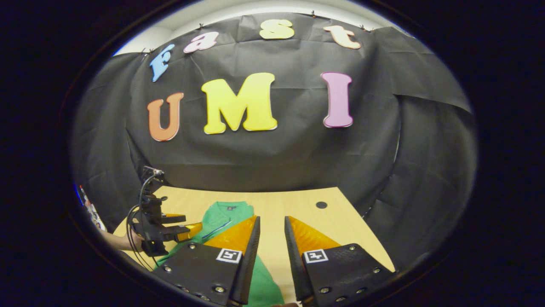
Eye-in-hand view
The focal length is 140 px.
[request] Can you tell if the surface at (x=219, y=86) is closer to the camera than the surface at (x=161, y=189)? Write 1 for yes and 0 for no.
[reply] 1
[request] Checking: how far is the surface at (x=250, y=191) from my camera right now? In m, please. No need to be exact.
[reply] About 0.69 m.
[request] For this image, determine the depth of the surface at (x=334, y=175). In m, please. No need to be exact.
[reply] About 0.65 m.
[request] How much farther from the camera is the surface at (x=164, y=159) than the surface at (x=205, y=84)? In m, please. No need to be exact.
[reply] About 0.09 m.
